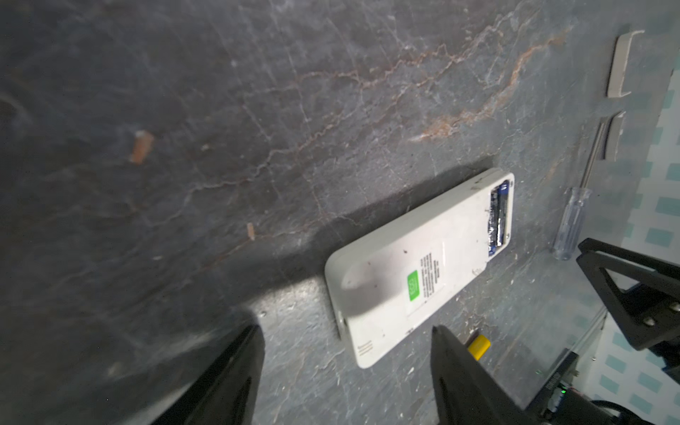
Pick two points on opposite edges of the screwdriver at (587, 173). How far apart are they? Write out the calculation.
Actual size ≈ 15.5 cm
Opposite edges: (560, 259), (604, 121)
Size in the image = √((604 - 560)² + (259 - 121)²) = 145 px
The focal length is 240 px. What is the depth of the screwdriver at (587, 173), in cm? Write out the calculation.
Depth = focal length · actual size / size in the image = 240 · 15.5 / 145 = 25.7 cm
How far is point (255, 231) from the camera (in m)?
0.089
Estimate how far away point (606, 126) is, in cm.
27.6
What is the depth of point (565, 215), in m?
0.258
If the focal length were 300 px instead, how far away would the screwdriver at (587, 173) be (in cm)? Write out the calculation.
Depth = focal length · actual size / size in the image = 300 · 15.5 / 145 = 32.1 cm
